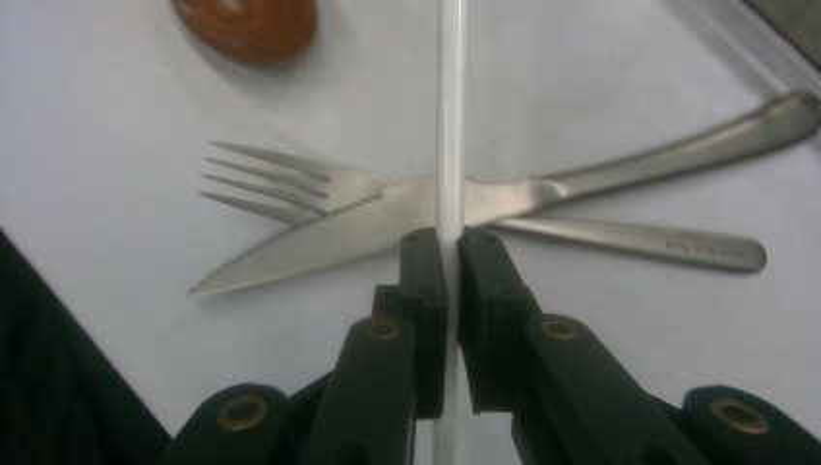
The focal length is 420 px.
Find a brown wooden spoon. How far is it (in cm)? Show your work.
Pixel: (258, 31)
Endpoints: (192, 32), (314, 32)
Size in the image = 314 − 192 = 122 px
Actual size ≈ 4.3 cm
Distance from the camera = focal length × actual size ÷ size in the image = 420 × 4.3 ÷ 122 = 14.8 cm
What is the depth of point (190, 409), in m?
0.144
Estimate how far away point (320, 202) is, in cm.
14.6
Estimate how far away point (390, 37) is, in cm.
15.7
